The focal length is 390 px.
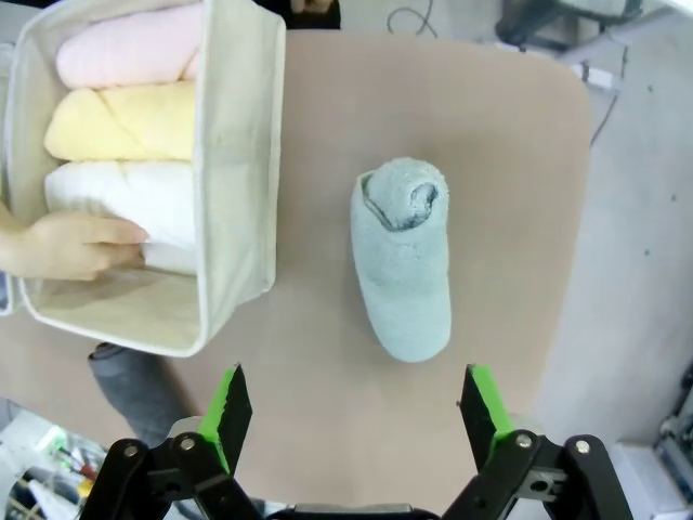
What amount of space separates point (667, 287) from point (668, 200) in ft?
1.140

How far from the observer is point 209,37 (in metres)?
0.198

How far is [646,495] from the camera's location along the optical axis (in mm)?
1069

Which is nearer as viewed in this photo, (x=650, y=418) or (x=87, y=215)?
(x=87, y=215)

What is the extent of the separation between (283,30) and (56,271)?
29.7 cm

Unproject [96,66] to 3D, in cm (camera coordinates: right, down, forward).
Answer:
(-22.8, -18.4, 27.3)

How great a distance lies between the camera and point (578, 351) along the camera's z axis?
1323 millimetres

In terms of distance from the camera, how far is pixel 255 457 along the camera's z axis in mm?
478

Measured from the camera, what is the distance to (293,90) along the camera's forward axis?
33.8 centimetres

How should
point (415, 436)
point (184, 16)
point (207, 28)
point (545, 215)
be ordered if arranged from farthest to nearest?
point (415, 436)
point (545, 215)
point (184, 16)
point (207, 28)

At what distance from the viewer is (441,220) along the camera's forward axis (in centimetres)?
16.4

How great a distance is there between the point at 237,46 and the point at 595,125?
1290 millimetres

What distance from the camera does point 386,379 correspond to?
0.412 m

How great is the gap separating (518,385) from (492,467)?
35.7 centimetres

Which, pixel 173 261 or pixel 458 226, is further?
pixel 173 261

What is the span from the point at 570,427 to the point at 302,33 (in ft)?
5.751

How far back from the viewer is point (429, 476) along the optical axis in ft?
1.475

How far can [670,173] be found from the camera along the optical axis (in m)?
1.074

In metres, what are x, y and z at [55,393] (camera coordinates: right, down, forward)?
(-0.498, 0.213, 0.518)

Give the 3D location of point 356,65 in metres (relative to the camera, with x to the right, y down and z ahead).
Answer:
(0.008, -0.184, 0.325)

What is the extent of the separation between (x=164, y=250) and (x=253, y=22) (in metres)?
0.255

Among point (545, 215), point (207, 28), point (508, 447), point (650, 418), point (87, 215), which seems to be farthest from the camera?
point (650, 418)

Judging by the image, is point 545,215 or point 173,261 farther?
point 173,261
